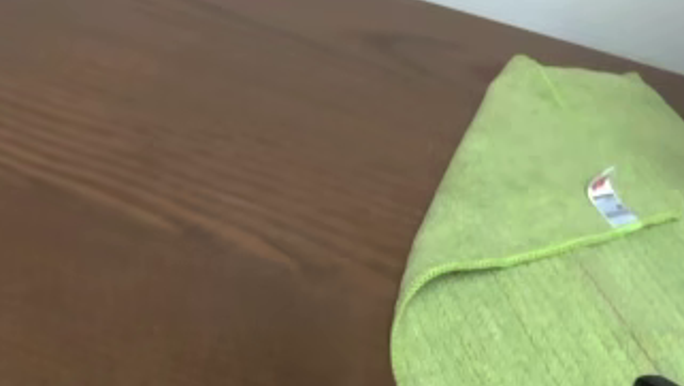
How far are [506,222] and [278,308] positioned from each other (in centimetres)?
14.7

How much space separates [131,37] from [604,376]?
1.129 feet

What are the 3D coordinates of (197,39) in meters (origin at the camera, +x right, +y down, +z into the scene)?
(-0.101, -0.106, 0.469)

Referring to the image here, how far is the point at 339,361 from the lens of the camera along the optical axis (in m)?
0.296

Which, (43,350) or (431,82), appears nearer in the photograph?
(43,350)

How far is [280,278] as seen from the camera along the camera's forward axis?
0.322m

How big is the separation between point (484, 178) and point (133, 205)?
0.674ft

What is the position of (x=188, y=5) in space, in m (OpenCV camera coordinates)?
(-0.115, -0.140, 0.503)

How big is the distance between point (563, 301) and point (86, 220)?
23.6cm

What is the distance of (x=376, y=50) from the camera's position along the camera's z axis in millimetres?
514

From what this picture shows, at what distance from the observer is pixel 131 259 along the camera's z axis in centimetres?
30.9

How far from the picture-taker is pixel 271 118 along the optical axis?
418mm

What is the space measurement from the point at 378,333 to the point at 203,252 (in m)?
0.089

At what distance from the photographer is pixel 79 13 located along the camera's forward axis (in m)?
0.457

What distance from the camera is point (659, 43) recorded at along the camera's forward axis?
24.39 inches

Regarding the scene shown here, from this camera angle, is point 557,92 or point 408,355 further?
point 557,92

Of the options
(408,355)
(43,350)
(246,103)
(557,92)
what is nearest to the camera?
(43,350)

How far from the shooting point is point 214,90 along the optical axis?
0.426m

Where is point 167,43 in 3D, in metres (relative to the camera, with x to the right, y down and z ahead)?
(-0.118, -0.100, 0.455)

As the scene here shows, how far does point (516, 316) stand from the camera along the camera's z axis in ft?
1.112

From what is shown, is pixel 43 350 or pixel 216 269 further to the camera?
pixel 216 269

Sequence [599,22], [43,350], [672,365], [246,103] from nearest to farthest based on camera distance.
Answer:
[43,350] → [672,365] → [246,103] → [599,22]

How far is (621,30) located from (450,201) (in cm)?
32.8
